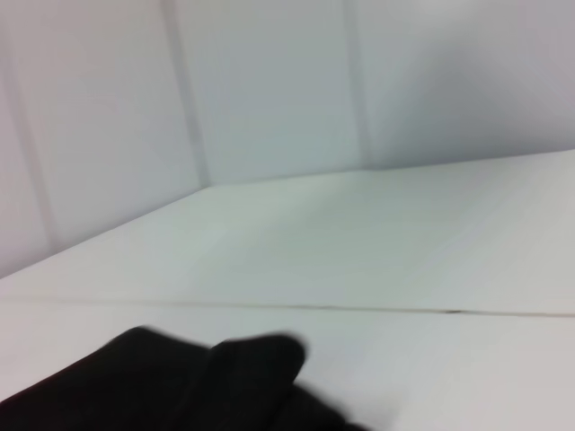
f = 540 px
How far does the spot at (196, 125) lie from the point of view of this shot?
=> Approximately 122 cm
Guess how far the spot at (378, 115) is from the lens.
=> Approximately 103 cm
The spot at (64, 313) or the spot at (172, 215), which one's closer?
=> The spot at (64, 313)
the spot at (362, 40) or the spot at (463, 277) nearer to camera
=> The spot at (463, 277)
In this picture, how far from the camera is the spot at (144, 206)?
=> Approximately 114 cm
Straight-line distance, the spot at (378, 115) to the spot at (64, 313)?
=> Approximately 65 cm
